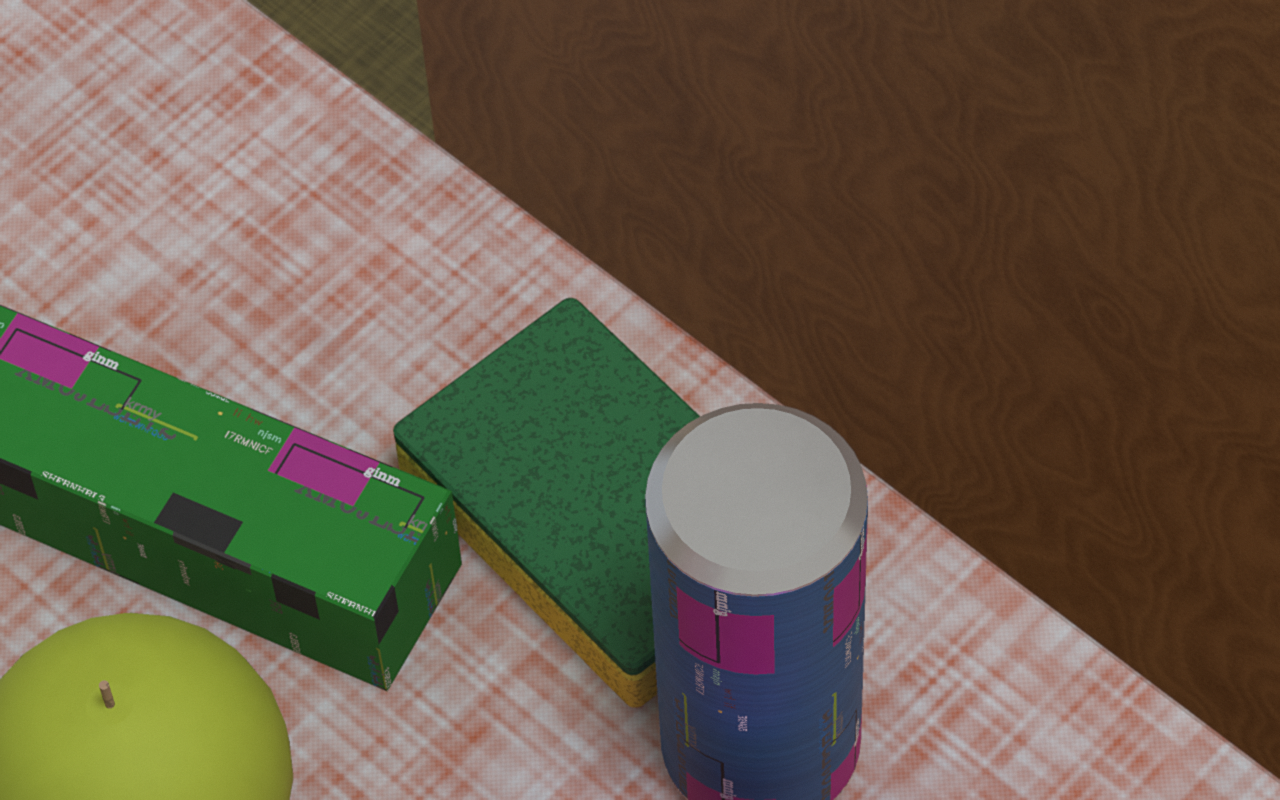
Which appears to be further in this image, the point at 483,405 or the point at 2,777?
the point at 483,405

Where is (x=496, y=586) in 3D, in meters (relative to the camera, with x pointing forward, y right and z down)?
(1.099, -0.039, 0.051)

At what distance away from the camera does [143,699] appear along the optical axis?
99.9 cm

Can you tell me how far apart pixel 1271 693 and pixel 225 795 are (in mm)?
477

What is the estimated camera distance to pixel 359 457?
3.524ft

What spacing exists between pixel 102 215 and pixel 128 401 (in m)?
0.100

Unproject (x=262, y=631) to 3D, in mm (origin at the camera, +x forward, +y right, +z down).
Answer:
(1088, -102, 63)

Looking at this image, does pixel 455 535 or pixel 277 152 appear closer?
pixel 455 535

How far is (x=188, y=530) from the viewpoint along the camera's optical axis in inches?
41.88

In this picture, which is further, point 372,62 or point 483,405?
point 372,62

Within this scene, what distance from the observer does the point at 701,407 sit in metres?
1.127

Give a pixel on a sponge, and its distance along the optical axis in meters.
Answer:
(558, 480), 1.087 meters

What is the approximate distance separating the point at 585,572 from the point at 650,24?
0.332 metres

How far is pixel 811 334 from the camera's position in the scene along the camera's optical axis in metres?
1.426

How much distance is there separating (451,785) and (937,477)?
40.2 cm

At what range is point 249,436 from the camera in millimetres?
1079

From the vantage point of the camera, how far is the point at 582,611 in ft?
3.494

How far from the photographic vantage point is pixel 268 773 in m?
1.012
